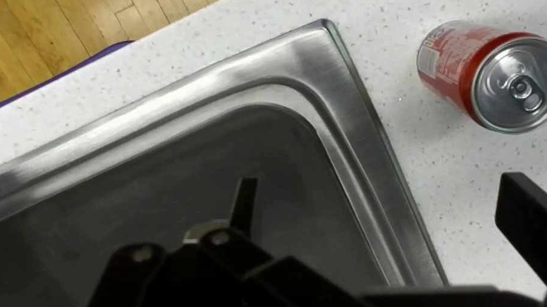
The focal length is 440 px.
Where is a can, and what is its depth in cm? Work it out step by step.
Location: (494, 69)
Edge pixels: (483, 126), (501, 29)
Apparent size = sqrt((501 - 483)**2 + (126 - 29)**2) = 99 px
True size ~ 5.4 cm
Depth = focal length * true size / apparent size = 440 * 5.4 / 99 = 24.0 cm
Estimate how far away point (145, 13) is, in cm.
115.4
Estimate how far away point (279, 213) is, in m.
0.524
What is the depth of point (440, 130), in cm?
35.8
